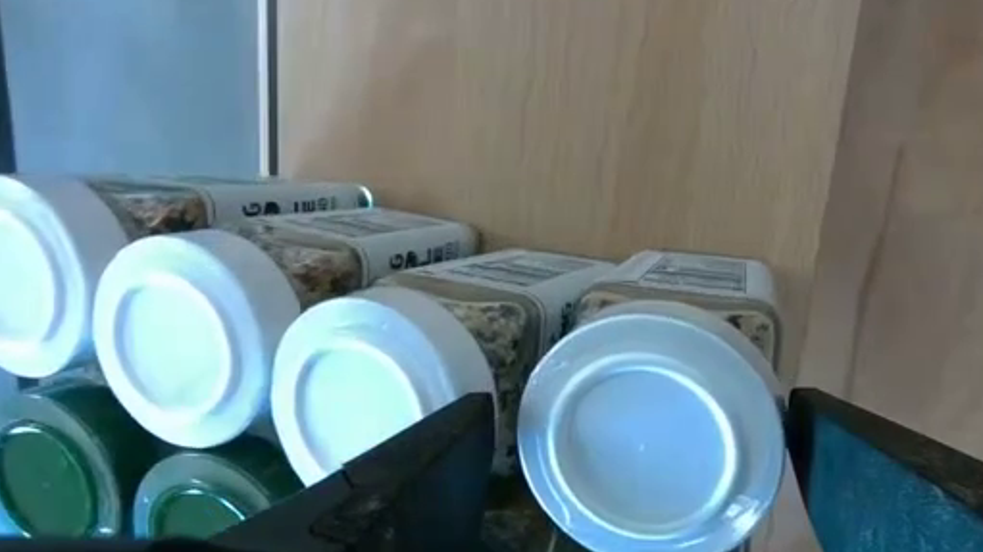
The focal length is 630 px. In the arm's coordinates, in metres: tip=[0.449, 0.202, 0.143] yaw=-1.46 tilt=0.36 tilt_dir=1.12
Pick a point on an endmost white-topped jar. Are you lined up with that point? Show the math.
Endmost white-topped jar: at (647, 435)
Spot straight below the gripper: (638, 415)
Offset right in the image ≈ 0.004 m
Offset up in the image ≈ 0.002 m
Image right, in the arm's axes = (cos(yaw), sin(yaw)) = (cos(-1.46), sin(-1.46)) = (0.111, -0.994)
Image up, in the arm's axes = (-sin(yaw), cos(yaw)) = (0.994, 0.111)
Move = offset right × image right + offset up × image up = 0.004 × (0.111, -0.994) + 0.002 × (0.994, 0.111) = (0.002, -0.004) m
New position = tip + move = (0.449, 0.202) + (0.002, -0.004) = (0.451, 0.198) m
Length of the move = √(0.002² + (-0.004)²) = 0.004 m
Lined up (within 0.02 m)? 0.004 < 0.02, so yes
